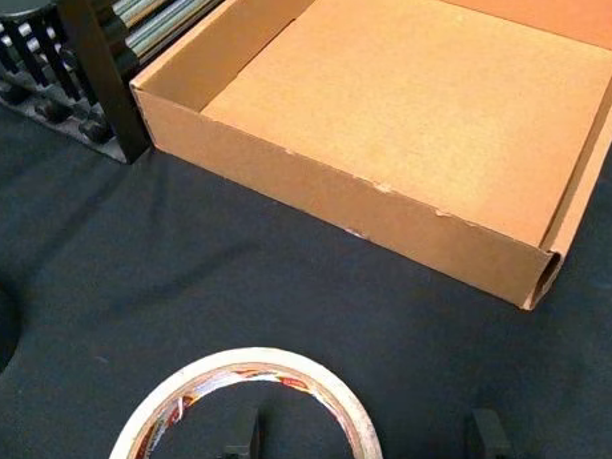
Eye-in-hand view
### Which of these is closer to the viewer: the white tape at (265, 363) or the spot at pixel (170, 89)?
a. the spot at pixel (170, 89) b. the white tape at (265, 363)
b

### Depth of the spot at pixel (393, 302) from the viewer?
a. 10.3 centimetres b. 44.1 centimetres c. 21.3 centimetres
c

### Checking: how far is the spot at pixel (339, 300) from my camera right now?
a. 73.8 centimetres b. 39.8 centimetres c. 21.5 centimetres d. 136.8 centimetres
c

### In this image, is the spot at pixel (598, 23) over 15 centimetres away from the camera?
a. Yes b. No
a

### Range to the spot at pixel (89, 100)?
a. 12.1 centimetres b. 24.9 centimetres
b

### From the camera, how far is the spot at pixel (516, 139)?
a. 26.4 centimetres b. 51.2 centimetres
a

